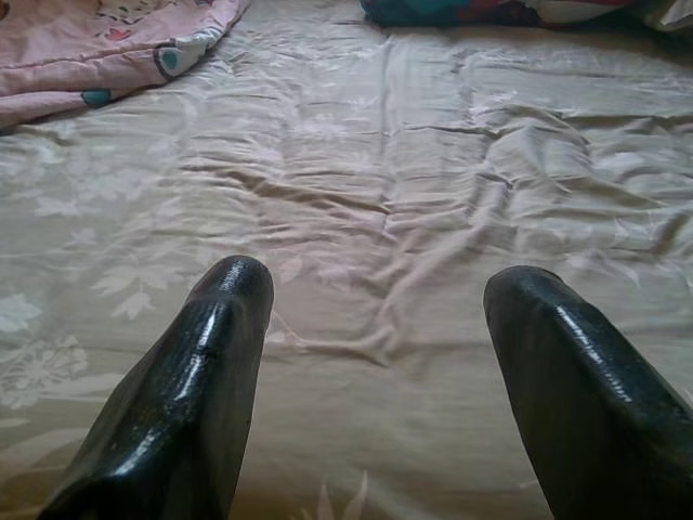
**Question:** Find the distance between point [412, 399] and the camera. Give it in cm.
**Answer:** Approximately 31.2 centimeters.

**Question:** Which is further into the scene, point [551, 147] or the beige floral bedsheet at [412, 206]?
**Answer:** Point [551, 147].

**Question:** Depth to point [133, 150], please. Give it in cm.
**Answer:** Approximately 56.4 centimeters.

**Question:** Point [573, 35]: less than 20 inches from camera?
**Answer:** Nope.

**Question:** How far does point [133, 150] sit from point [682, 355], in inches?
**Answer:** Approximately 24.7 inches.

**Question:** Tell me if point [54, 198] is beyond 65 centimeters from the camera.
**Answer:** Nope.

